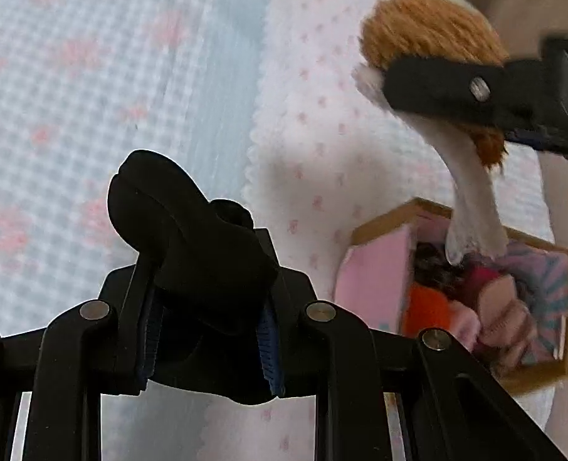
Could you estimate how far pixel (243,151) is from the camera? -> Looks like 37.6 cm.
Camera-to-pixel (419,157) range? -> Roughly 46.8 cm from the viewpoint.
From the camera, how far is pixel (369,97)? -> The camera is 14.0 cm from pixel (369,97).
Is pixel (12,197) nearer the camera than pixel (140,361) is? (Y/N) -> N
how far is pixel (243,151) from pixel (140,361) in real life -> I get 32.4 cm.
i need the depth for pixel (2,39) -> Depth: 28.6 cm.
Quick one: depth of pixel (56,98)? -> Estimated at 30.5 cm.
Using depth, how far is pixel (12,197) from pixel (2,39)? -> Just about 18.3 cm.
